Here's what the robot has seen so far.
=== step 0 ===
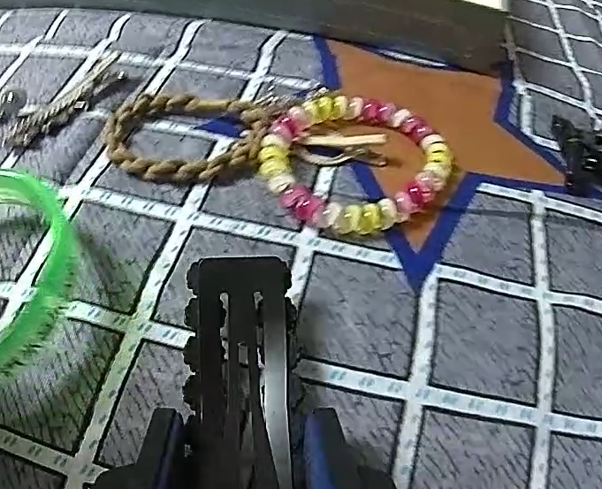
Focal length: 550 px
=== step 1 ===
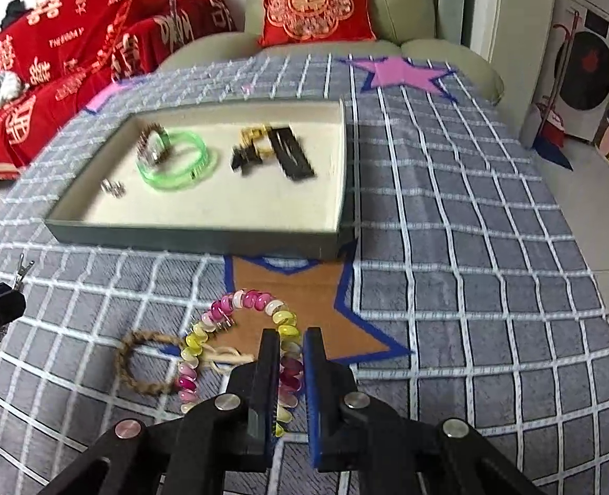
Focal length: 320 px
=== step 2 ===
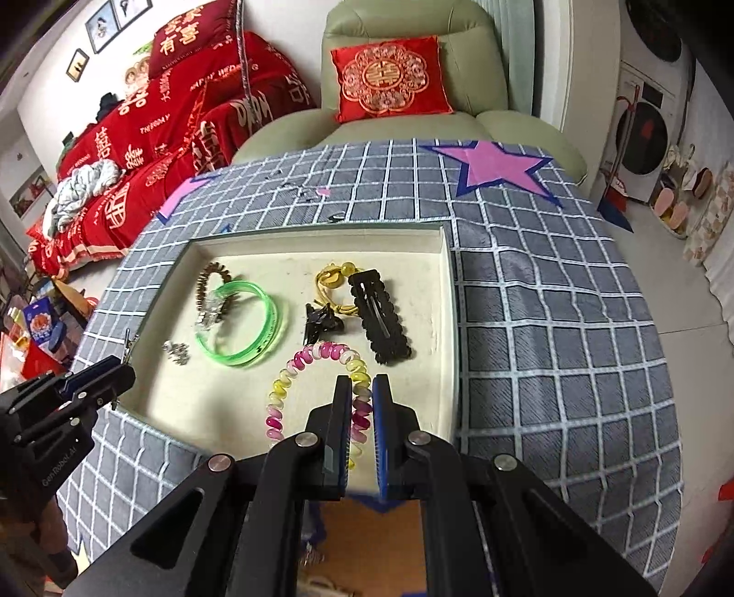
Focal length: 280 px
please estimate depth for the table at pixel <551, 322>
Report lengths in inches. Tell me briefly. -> Roughly 7.9 inches.
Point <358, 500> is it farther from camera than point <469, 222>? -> no
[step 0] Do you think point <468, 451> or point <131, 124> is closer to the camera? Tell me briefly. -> Going with point <468, 451>.
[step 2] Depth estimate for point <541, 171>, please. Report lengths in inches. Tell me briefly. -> Close to 13.2 inches.
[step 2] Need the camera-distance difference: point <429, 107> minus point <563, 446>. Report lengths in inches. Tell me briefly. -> 23.2 inches behind.
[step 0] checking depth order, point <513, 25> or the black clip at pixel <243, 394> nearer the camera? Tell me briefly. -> Going with the black clip at pixel <243, 394>.
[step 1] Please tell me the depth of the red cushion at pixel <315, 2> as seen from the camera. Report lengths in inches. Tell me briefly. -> Estimated at 35.0 inches.
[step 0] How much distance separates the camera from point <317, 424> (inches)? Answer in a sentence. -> The camera is 4.3 inches from point <317, 424>.
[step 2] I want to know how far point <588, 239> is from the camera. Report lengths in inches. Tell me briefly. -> Approximately 9.7 inches.
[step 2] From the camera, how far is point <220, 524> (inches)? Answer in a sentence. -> I'd estimate 1.7 inches.
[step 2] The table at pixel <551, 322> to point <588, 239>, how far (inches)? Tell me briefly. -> Roughly 6.1 inches in a straight line.
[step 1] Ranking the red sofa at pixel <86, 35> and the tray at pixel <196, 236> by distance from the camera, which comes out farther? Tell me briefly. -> The red sofa.
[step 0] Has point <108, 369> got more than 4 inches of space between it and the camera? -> yes
